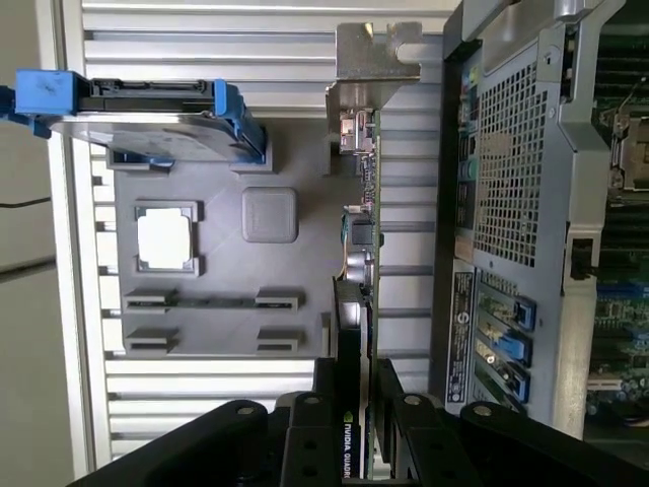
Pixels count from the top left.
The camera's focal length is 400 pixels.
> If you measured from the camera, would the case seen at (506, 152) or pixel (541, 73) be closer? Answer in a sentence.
Looking at the case seen at (506, 152) and pixel (541, 73), what sits nearer the lens is pixel (541, 73).
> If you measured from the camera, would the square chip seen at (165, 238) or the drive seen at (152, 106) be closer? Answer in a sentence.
Looking at the square chip seen at (165, 238) and the drive seen at (152, 106), what sits nearer the lens is the drive.
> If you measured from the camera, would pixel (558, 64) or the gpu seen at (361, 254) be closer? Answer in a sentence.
Looking at pixel (558, 64) and the gpu seen at (361, 254), what sits nearer the lens is the gpu seen at (361, 254).
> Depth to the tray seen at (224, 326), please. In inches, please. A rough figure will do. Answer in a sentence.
The tray seen at (224, 326) sits 14 inches from the camera.
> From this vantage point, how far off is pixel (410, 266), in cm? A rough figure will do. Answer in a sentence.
The z-distance from the camera to pixel (410, 266) is 36 centimeters.
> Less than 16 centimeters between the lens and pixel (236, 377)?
no
